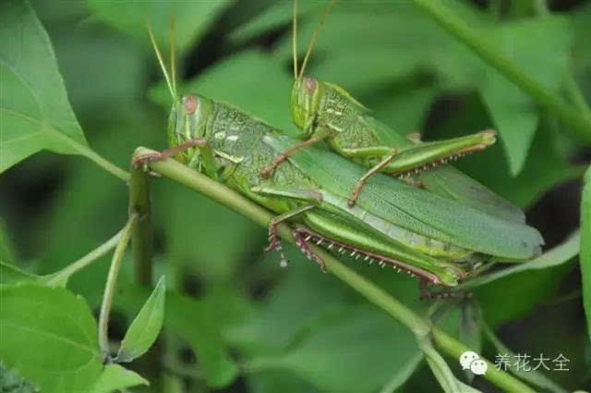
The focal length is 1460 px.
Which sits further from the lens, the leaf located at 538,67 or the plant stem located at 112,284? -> The leaf
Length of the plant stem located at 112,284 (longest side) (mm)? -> 20 millimeters
